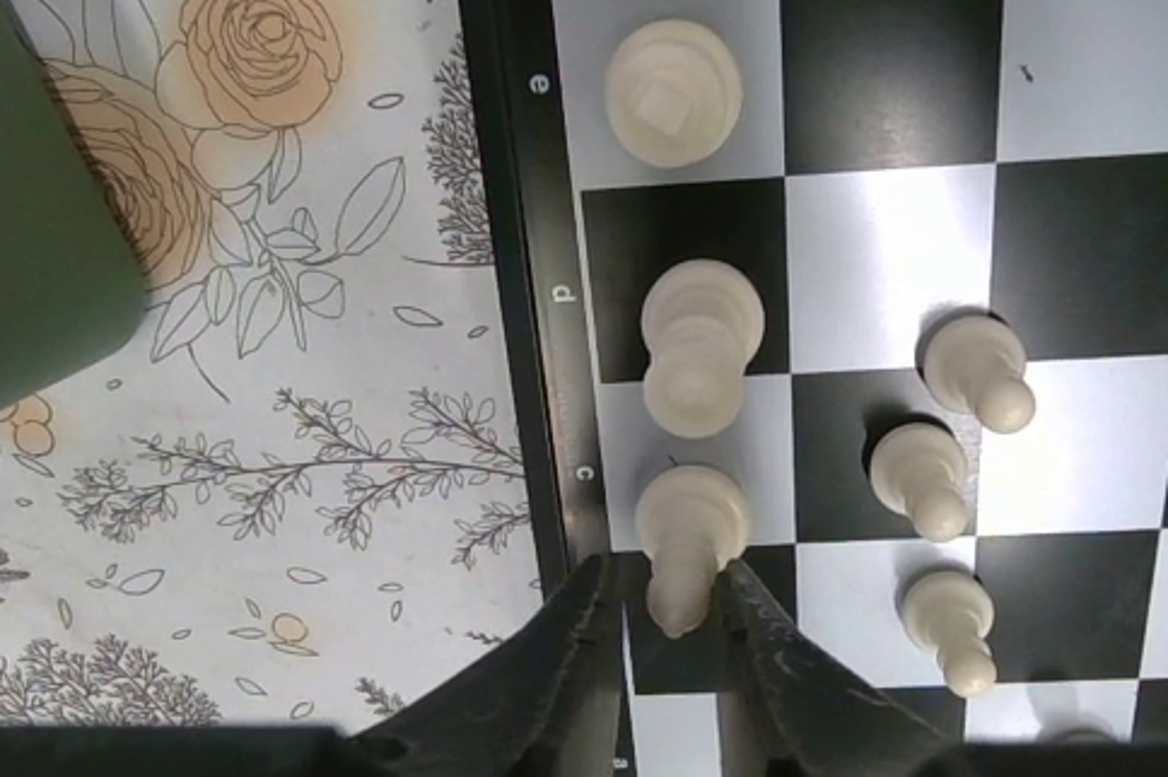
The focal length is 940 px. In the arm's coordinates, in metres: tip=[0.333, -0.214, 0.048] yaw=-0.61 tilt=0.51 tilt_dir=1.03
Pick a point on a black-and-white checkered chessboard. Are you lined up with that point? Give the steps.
Black-and-white checkered chessboard: at (1055, 97)
Where the gripper would land: (665, 571)
Error right in the picture ≈ 0.056 m
Error up in the picture ≈ 0.072 m
Picture right, in the arm's axes = (cos(yaw), sin(yaw)) = (cos(-0.61), sin(-0.61)) = (0.820, -0.573)
Picture up, in the arm's axes = (-sin(yaw), cos(yaw)) = (0.573, 0.820)
Move = error right * picture right + error up * picture up = 0.056 * (0.820, -0.573) + 0.072 * (0.573, 0.820) = (0.087, 0.027) m
New position = tip + move = (0.333, -0.214) + (0.087, 0.027) = (0.420, -0.187) m
Length of the move = sqrt(0.087^2 + 0.027^2) = 0.091 m
Lined up (within 0.02 m)? 0.091 >= 0.02, so no
